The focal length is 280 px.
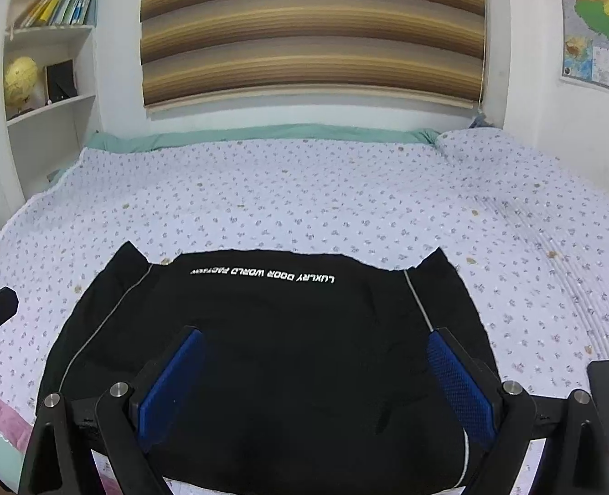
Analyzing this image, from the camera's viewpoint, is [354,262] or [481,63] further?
[481,63]

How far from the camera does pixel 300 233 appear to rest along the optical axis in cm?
55.7

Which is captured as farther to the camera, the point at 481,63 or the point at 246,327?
the point at 481,63

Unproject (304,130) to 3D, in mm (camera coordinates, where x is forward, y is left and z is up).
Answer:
(997, 2, 440)

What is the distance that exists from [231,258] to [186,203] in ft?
1.32

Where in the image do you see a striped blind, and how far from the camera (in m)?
[315, 25], 0.764 m

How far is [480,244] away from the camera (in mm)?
490

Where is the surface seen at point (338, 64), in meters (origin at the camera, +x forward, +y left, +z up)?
(0.850, -0.112, 0.655)

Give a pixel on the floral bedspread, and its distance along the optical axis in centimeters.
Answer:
(319, 203), 65.1 centimeters

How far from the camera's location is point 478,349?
23.2cm

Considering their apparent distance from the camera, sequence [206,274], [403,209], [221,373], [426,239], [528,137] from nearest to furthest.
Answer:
1. [221,373]
2. [206,274]
3. [426,239]
4. [403,209]
5. [528,137]

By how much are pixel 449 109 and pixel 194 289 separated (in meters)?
1.11

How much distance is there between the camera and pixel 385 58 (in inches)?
32.16

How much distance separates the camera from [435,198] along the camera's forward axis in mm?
651

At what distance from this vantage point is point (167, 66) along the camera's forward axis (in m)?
0.85

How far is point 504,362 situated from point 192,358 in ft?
1.21

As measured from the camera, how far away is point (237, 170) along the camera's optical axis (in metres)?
0.81

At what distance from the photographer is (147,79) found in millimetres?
875

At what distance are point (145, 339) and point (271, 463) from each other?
18.0cm
